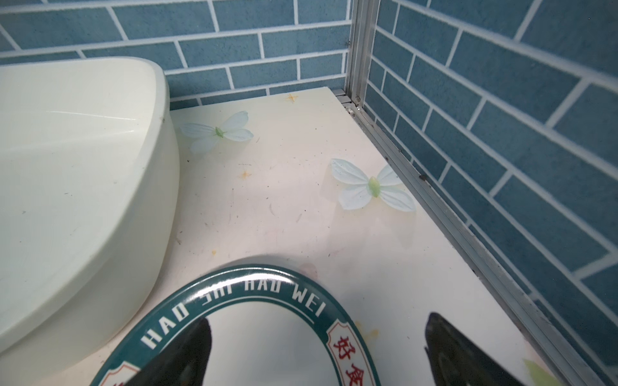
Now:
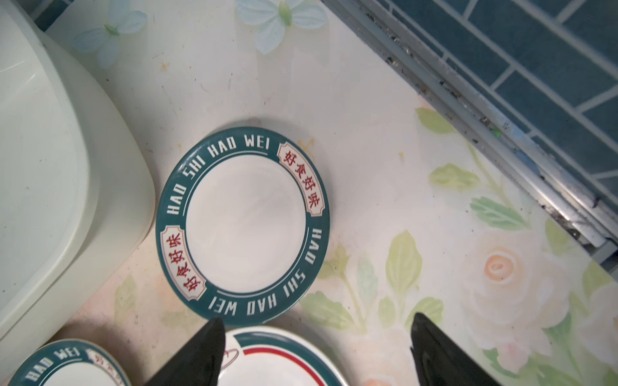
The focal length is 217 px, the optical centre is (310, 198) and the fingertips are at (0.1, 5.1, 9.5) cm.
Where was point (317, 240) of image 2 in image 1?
out of view
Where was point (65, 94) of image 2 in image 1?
[147, 157]
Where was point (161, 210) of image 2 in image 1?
[136, 332]
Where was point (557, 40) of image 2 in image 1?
out of view
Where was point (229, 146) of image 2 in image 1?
[271, 287]
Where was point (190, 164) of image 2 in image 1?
[213, 285]
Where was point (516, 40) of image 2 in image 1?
out of view
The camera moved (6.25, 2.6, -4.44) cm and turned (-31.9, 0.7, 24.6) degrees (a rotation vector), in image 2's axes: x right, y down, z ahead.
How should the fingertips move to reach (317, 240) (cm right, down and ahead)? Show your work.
Same point in image 1: out of view, so can't triangulate
Depth ≈ 21.1 cm
Right of the camera ≈ 0.7 cm
Down from the camera ≈ 3.8 cm
Offset = (right, down, depth) - fingertips = (0.7, 3.8, 21.1) - (0.1, 5.1, 9.5) = (0.6, -1.3, 11.6) cm
Is that point where the fingertips would close? no
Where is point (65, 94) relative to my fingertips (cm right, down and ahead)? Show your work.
Same point in image 1: (147, 157)
Lens distortion: small, but non-square pixels can throw off triangulation
Depth ≈ 17.1 cm
Right of the camera ≈ -19.3 cm
Down from the camera ≈ -7.7 cm
Offset = (right, down, depth) - fingertips = (-19.3, -7.7, 17.1) - (0.1, 5.1, 9.5) = (-19.4, -12.8, 7.6) cm
Is that point where the fingertips would close? no
